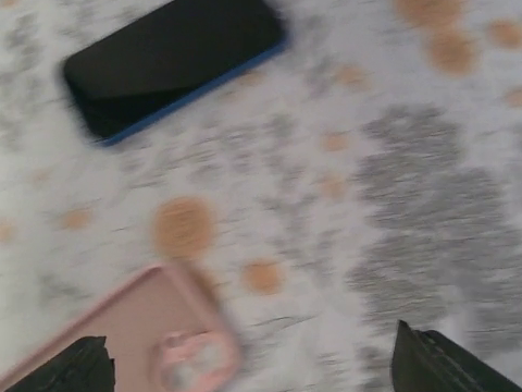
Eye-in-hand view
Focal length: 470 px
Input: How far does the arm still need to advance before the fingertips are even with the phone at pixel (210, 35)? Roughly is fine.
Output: Along the tool axis, the phone at pixel (210, 35) sits beyond the tool tip by 249 millimetres.
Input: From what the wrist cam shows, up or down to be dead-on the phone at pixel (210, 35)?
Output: Aiming the end effector at the phone at pixel (210, 35) requires, in the camera image, a move up.
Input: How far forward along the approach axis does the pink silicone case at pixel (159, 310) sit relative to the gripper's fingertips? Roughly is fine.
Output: Looking down the gripper's axis, the fingertips are behind the pink silicone case at pixel (159, 310) by 140 millimetres.
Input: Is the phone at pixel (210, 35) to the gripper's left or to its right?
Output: To reach the phone at pixel (210, 35), the hand has to go left.
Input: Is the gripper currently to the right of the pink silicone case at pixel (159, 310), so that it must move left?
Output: yes
